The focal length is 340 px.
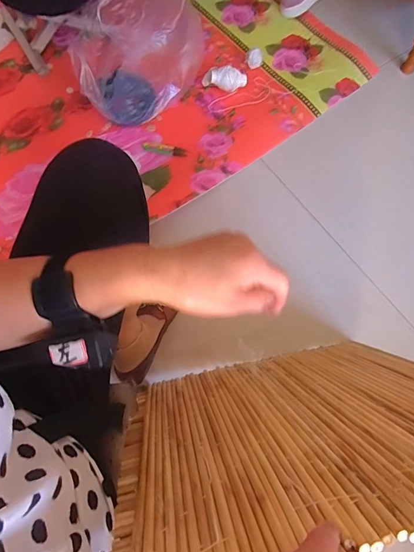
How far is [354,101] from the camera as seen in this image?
974 mm

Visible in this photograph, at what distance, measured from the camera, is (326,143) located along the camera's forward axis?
926 mm

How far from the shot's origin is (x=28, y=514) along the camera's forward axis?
0.815 ft

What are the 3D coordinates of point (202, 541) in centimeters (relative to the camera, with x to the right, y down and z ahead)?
(-0.4, 21.3, 27.3)

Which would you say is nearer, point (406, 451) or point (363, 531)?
point (363, 531)

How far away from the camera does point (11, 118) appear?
3.039 feet

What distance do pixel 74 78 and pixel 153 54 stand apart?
0.26 m

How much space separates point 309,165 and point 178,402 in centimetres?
68.7

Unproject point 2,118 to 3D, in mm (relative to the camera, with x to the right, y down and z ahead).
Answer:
(-576, -443, 939)

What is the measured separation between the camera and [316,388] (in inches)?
20.53

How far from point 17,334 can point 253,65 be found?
1.03 m

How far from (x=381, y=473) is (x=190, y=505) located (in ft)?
0.59

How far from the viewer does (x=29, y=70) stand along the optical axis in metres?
1.02

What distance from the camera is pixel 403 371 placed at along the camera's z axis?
53.9 cm

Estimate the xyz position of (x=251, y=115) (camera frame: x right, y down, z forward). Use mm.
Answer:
(127, -457, 959)

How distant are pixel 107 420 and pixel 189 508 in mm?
197

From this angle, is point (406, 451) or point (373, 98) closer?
point (406, 451)

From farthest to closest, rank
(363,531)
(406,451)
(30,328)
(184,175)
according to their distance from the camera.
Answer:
(184,175) > (406,451) > (30,328) > (363,531)

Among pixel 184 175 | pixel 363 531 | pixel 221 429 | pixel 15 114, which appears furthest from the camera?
pixel 15 114

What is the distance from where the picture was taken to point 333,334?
804 millimetres

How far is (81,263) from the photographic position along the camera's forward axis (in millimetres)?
282

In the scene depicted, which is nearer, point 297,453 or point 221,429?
point 297,453

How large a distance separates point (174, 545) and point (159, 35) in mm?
1079
